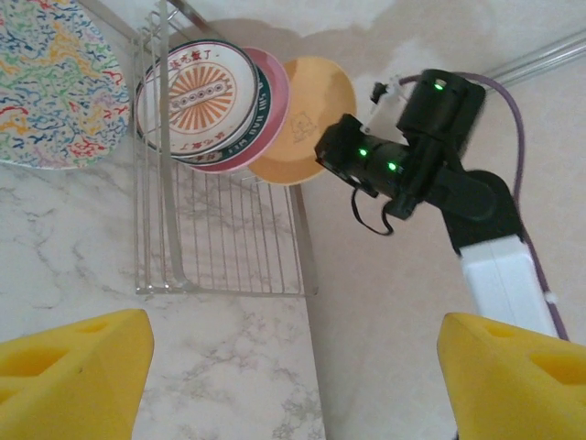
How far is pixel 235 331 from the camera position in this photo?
56.5 centimetres

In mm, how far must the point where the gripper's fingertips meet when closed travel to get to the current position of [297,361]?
647

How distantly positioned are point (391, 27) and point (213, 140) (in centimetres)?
36.6

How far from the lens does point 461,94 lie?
0.333 metres

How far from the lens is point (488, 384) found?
72 mm

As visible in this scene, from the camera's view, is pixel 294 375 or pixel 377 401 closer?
pixel 294 375

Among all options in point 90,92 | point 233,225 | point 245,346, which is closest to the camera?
point 90,92

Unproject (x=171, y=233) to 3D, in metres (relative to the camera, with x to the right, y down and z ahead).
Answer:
(-0.122, 0.015, 0.364)

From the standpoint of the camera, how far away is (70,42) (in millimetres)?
429

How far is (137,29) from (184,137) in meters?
0.205

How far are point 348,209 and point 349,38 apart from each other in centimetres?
38.4

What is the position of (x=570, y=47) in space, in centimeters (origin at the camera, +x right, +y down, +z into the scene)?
(53.2, -32.6, 67.7)

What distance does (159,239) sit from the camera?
48.5 centimetres

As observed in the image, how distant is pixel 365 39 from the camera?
608 mm

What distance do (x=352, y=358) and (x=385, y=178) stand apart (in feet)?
1.759

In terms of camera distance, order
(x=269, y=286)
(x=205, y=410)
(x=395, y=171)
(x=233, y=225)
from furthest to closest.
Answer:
(x=269, y=286)
(x=233, y=225)
(x=205, y=410)
(x=395, y=171)

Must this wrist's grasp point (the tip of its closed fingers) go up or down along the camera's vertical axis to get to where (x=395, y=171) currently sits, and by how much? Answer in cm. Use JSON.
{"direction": "up", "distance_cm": 7.5}

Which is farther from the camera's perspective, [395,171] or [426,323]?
[426,323]

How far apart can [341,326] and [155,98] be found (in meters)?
0.594

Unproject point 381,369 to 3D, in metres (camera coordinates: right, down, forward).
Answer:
(0.185, 0.312, 0.736)

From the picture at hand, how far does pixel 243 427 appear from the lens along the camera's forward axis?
51.6 cm

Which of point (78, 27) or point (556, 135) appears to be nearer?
point (78, 27)

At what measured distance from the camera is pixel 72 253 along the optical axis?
1.233ft

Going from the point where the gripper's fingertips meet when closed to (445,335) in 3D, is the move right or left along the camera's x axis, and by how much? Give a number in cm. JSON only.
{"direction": "right", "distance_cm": 3.9}

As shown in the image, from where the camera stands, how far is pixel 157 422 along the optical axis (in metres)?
0.403

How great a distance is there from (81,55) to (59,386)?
1.626 feet

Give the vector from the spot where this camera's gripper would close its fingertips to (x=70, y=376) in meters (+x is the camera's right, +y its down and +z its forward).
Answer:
(-0.040, -0.002, -0.032)
